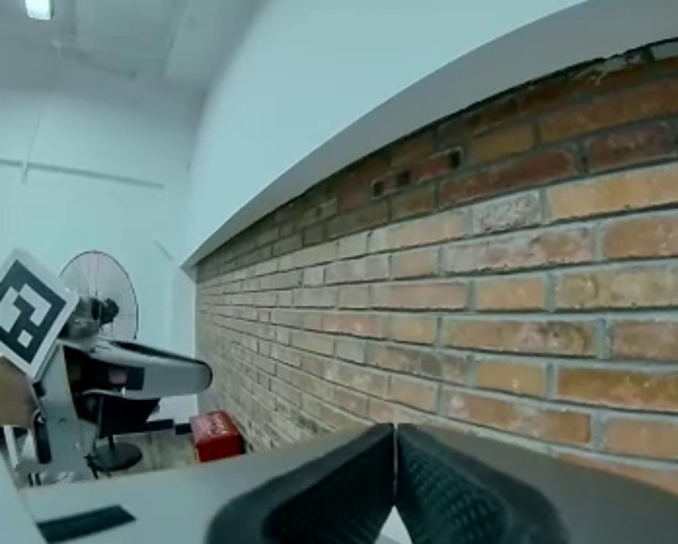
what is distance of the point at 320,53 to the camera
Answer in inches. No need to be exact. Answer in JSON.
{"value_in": 24}
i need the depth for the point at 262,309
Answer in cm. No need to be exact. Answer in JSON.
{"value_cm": 109}
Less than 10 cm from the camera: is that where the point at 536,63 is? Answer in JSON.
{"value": false}
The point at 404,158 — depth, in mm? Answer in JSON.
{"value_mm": 547}
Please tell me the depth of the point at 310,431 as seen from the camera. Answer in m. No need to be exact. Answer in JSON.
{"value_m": 0.75}
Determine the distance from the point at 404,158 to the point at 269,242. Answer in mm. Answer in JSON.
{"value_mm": 659}
